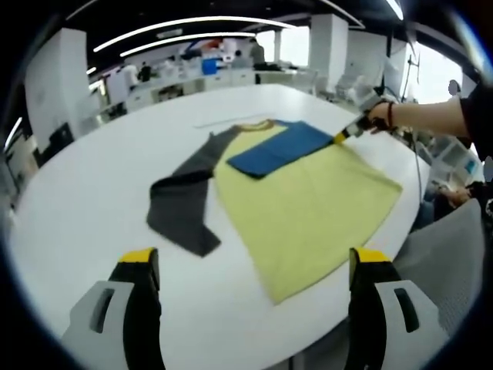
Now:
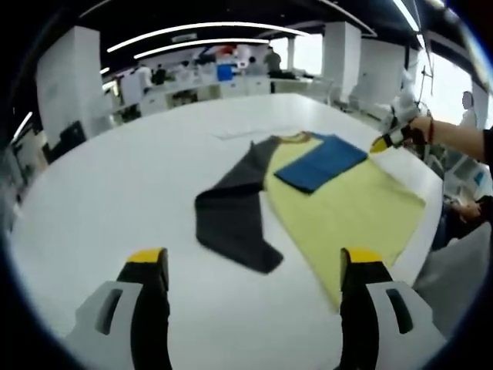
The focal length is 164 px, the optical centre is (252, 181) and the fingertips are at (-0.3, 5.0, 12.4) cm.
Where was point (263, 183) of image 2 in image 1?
[213, 171]
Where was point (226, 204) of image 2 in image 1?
[175, 191]
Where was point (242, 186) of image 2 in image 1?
[192, 173]
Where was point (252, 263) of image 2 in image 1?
[190, 246]
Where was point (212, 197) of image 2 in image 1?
[165, 185]
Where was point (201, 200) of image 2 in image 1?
[155, 188]
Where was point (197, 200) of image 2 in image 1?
[152, 188]
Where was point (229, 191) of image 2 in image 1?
[181, 179]
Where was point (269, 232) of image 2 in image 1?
[211, 217]
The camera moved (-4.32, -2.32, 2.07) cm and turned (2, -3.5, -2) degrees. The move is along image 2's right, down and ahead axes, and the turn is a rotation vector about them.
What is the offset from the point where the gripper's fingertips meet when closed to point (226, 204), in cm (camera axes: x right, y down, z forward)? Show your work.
In image 1: (175, 191)
Lens distortion: too large to triangulate
Depth by eye ≈ 27.4 cm
Right of the camera ≈ -4.5 cm
Down from the camera ≈ 4.0 cm
Offset = (right, down, depth) - fingertips = (-4.5, 4.0, 27.4) - (-0.3, 5.0, 12.4) = (-4.2, -1.0, 15.0) cm
Between the fingers? no
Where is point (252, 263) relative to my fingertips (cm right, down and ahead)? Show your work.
In image 1: (190, 246)
Lens distortion: too large to triangulate
Depth by eye ≈ 19.8 cm
Right of the camera ≈ 0.0 cm
Down from the camera ≈ 10.9 cm
Offset = (right, down, depth) - fingertips = (0.0, 10.9, 19.8) - (-0.3, 5.0, 12.4) = (0.3, 5.9, 7.4) cm
Between the fingers? no
